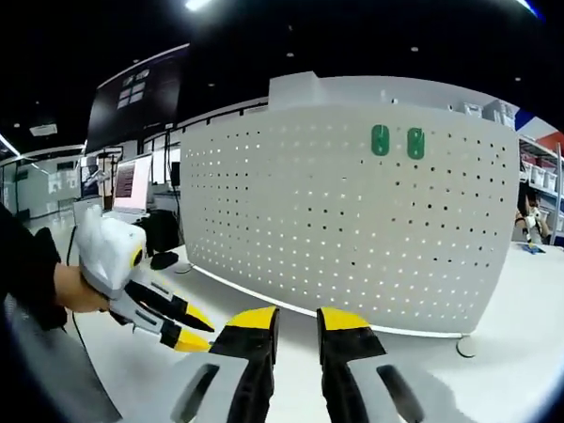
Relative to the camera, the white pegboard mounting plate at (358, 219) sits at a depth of 11 in.
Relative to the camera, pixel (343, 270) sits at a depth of 12 in.
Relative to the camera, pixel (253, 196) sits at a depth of 14 in.
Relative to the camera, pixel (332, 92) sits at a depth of 97 in.
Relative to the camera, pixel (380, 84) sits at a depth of 83 in.
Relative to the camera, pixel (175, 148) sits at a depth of 179 in.
